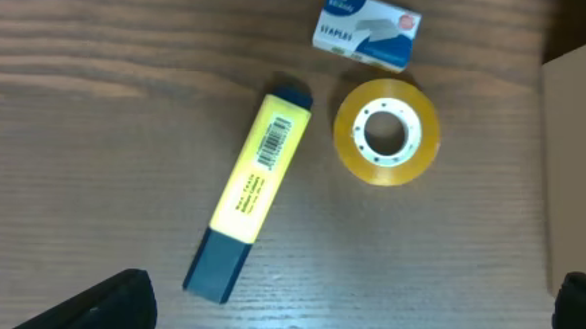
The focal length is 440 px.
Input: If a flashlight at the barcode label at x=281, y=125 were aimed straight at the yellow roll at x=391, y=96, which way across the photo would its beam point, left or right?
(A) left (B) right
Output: B
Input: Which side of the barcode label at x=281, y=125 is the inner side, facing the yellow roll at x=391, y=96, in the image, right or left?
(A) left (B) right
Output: B
